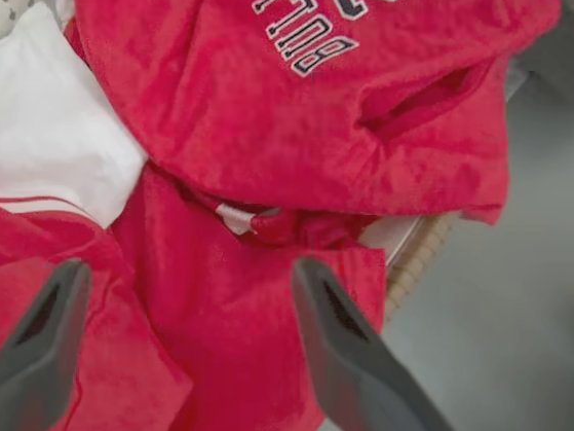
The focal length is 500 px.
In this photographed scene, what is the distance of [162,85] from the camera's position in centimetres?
21.0

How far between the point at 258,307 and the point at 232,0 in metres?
0.122

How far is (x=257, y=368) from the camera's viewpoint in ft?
0.584

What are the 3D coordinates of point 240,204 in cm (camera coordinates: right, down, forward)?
(-1.9, -0.5, 20.6)

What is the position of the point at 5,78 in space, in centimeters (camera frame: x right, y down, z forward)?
(-14.2, -7.1, 23.5)

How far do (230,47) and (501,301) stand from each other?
316 millimetres

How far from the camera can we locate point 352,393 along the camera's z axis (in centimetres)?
7.8

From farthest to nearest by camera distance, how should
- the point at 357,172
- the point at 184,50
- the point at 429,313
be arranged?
the point at 429,313 > the point at 184,50 > the point at 357,172

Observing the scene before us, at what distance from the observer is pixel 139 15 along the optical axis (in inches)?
8.29

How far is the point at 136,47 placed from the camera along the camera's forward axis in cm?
20.9

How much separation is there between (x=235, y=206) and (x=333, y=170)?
46 millimetres

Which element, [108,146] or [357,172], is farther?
[108,146]

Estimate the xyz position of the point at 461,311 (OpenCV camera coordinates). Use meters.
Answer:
(0.129, 0.072, 0.407)

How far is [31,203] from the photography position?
21.7 cm

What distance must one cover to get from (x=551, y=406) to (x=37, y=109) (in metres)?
0.427

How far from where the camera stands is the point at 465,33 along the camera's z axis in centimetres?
19.6

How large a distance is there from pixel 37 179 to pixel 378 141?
0.508 ft

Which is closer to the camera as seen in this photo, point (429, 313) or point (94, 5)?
point (94, 5)

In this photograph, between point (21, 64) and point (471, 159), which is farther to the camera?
point (21, 64)

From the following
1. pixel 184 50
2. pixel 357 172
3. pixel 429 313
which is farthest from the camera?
pixel 429 313

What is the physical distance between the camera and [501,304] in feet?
1.381

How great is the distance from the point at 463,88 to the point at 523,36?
2.5 cm

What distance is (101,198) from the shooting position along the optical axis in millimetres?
222
